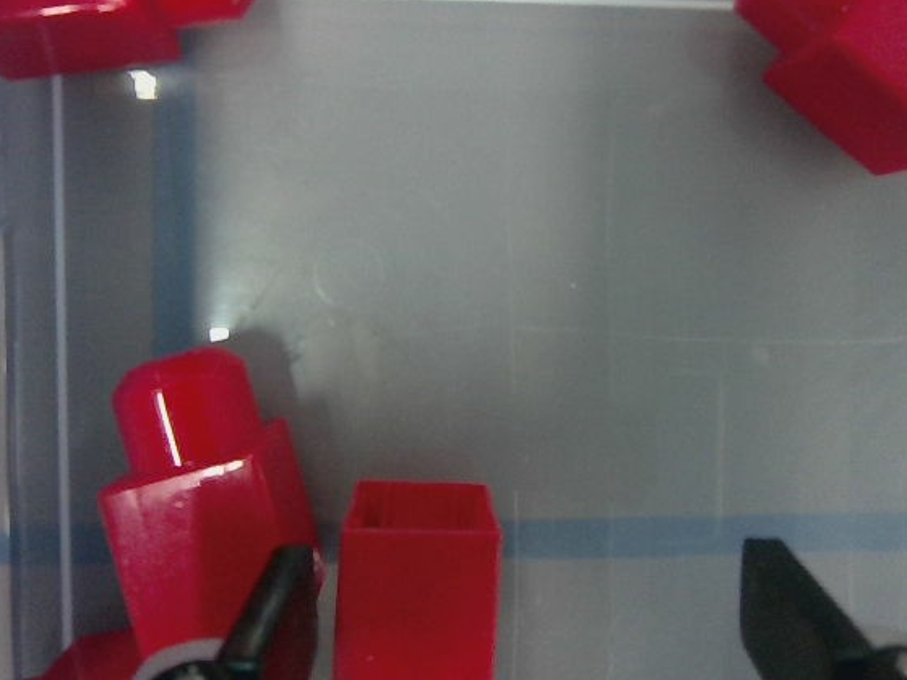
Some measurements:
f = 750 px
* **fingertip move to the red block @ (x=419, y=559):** 0.021 meters left; 0.009 meters up; 0.016 meters back
